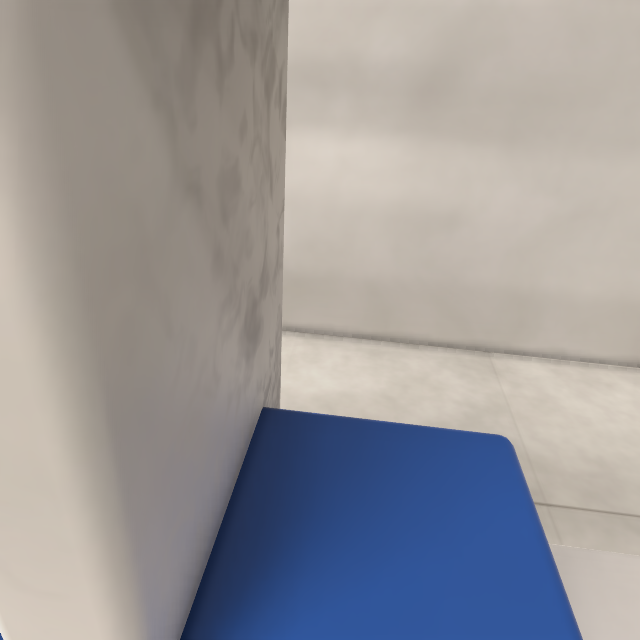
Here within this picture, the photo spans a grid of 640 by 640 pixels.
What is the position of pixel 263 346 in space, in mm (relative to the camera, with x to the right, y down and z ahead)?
(-35, 17, 295)

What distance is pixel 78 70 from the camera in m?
0.087

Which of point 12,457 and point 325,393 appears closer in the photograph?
point 12,457

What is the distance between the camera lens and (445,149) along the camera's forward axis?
48.34 inches

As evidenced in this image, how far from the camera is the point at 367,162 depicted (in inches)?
49.79

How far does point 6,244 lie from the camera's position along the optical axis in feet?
0.274

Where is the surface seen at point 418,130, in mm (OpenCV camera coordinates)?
(253, -488, 1214)

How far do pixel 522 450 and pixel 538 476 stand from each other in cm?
7.9

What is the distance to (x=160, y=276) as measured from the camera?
132mm

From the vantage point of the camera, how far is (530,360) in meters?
1.452

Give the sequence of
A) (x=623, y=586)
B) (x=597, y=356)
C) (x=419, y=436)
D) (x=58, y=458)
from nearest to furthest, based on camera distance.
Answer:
1. (x=58, y=458)
2. (x=419, y=436)
3. (x=623, y=586)
4. (x=597, y=356)

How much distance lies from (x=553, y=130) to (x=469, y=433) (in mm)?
1142

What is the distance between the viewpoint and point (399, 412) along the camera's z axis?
1.191 metres

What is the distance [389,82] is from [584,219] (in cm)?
63.3

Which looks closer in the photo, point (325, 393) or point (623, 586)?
point (623, 586)

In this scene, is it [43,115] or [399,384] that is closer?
[43,115]

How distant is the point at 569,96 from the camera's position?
114.2 cm

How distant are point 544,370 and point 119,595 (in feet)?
4.808

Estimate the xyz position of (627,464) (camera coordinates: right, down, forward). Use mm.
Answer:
(698, 328, 1072)

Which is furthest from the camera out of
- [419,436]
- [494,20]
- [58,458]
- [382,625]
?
[494,20]

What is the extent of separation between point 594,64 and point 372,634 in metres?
1.324

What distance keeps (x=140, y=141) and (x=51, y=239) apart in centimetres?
3.9

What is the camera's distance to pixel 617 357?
4.733 ft
